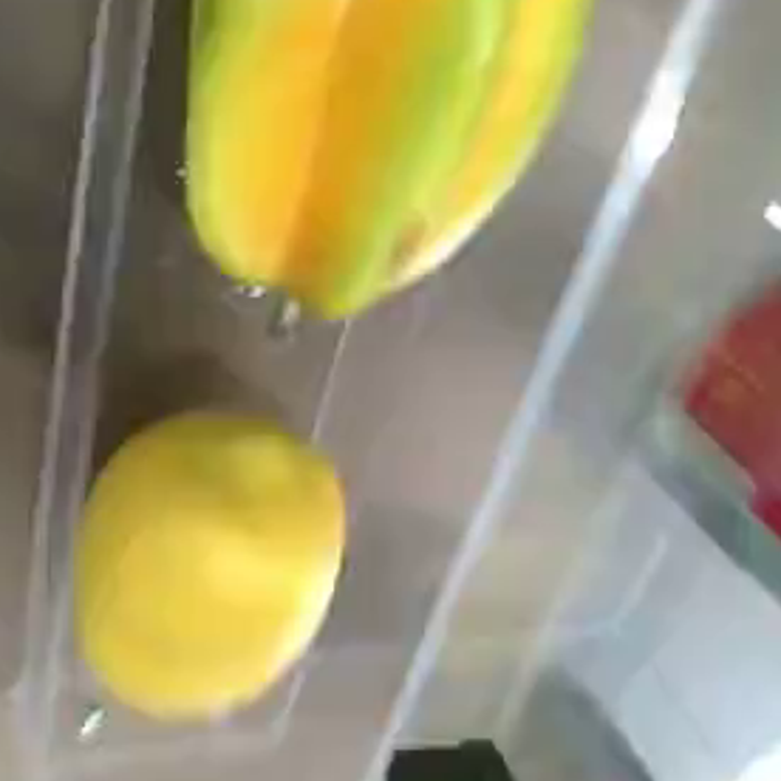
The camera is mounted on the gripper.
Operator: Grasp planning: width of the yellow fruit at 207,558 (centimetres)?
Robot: 6.5 centimetres
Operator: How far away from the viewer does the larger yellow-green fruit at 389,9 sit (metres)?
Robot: 0.174 metres
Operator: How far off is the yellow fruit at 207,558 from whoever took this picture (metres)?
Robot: 0.247 metres
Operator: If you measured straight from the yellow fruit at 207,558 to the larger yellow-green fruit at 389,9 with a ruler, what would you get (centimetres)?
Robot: 12.5 centimetres
